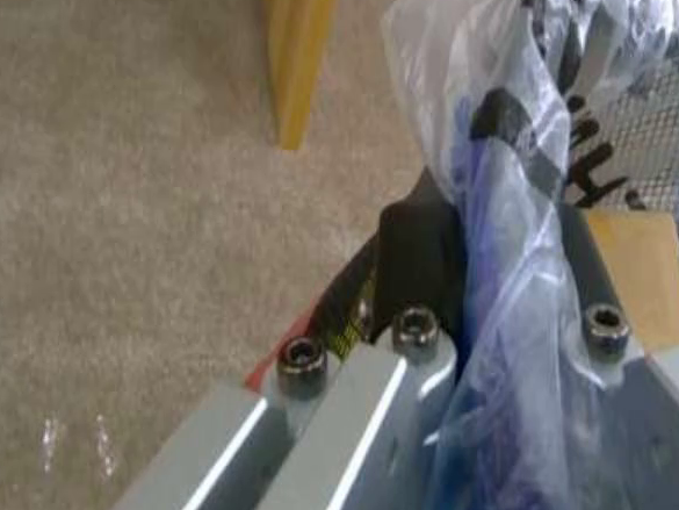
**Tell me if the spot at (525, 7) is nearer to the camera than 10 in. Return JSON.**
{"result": true}

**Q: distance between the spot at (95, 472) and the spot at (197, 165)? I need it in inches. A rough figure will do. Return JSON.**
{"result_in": 11}

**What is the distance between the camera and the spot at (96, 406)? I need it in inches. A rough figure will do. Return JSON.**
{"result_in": 20}

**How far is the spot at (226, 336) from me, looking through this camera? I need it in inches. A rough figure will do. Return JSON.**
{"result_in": 22}

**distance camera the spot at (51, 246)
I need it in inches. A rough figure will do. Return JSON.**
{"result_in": 22}

